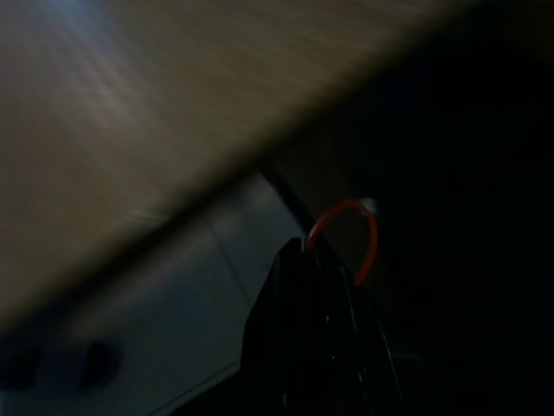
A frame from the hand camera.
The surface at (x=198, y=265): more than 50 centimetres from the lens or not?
Yes.
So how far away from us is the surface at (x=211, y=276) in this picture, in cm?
79.4 centimetres.
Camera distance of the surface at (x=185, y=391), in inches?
27.7 inches.
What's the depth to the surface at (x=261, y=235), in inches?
31.9 inches.
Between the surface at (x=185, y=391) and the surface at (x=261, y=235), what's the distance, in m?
0.360 metres.
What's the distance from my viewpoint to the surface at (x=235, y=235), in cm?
82.2 centimetres.
